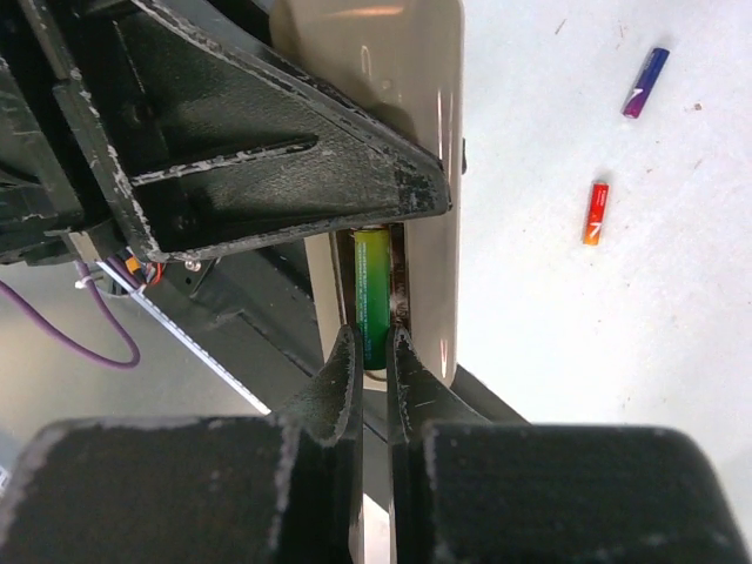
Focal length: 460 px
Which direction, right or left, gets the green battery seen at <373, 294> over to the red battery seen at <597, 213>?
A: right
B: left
A
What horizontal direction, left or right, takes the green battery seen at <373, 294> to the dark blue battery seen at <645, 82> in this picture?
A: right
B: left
A
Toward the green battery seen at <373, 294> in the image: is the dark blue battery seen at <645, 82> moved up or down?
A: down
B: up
A
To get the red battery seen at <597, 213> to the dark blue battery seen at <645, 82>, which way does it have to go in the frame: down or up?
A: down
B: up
B
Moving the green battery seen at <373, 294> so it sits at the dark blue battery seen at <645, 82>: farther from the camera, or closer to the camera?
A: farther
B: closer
A
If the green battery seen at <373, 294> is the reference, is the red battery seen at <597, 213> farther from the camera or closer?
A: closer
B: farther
B
